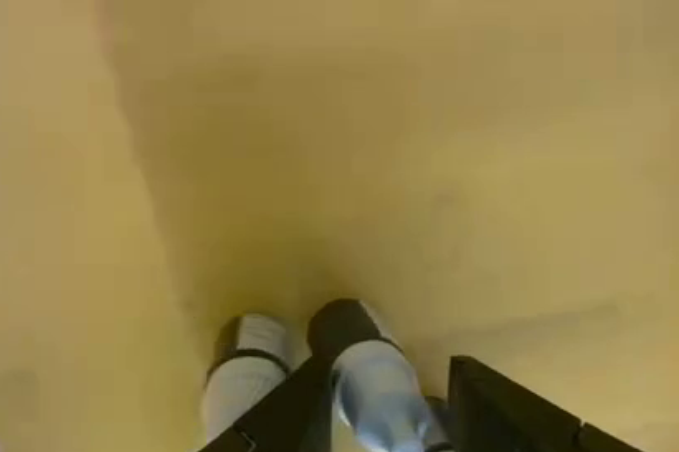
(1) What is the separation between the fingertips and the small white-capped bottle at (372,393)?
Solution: 0.8cm
